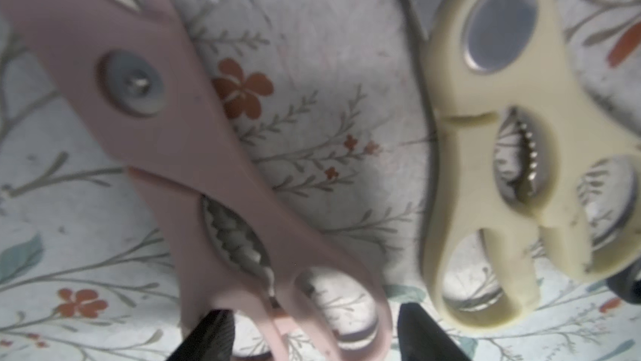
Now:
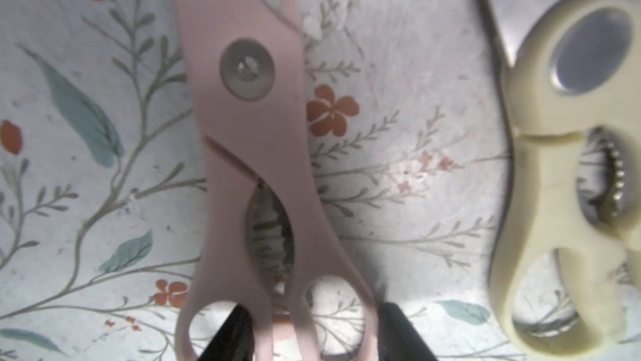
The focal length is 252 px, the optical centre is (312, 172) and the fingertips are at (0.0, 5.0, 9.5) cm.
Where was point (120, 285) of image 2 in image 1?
[11, 298]
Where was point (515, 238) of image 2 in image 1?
[441, 221]
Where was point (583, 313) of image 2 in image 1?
[505, 287]
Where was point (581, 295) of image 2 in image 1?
[502, 271]
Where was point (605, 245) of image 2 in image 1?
[520, 224]
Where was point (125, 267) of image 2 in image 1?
[13, 279]
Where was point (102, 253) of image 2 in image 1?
out of view
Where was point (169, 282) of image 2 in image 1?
[75, 291]
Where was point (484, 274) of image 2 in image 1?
[417, 258]
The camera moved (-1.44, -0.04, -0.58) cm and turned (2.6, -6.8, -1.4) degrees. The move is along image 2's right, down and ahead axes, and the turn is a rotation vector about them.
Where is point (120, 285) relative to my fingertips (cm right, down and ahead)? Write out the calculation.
Match in image 1: (11, 298)
Lens distortion: small
Corrected for the turn = (11, 298) rotated by (-2.6, 6.8, 1.4) degrees = (67, 290)
Parallax in x = 67 − 120 = -53 px
Pixels from centre = 67 − 312 = -245 px
Depth = (focal length × move right − pixels from centre × move ahead) ÷ parallax = (252 × (-1.44) − (-245) × (-0.58)) ÷ (-53) = (-362.88 − 142.1) ÷ (-53) = -504.98 ÷ (-53) = 9.5 cm
Right of the camera ≈ -7.3 cm
Down from the camera ≈ 4.0 cm
Offset = (right, down, depth) − fingertips = (-7.3, 4.0, 9.5) − (0.0, 5.0, 9.5) = (-7.3, -1.0, 0.0) cm
If I closed now, would that point be between the fingertips? no
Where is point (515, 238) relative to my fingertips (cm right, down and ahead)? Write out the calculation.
Match in image 1: (441, 221)
Lens distortion: small
Corrected for the turn = (441, 221) rotated by (-2.6, 6.8, 1.4) degrees = (482, 241)
Parallax in x = 482 − 515 = -33 px
Pixels from centre = 482 − 312 = 170 px
Depth = (focal length × move right − pixels from centre × move ahead) ÷ parallax = (252 × (-1.44) − 170 × (-0.58)) ÷ (-33) = (-362.88 − (-98.6)) ÷ (-33) = -264.28 ÷ (-33) = 8.0 cm
Right of the camera ≈ 6.5 cm
Down from the camera ≈ 1.9 cm
Offset = (right, down, depth) − fingertips = (6.5, 1.9, 8.0) − (0.0, 5.0, 9.5) = (6.5, -3.1, -1.5) cm
If I closed now, would that point be between the fingertips? no
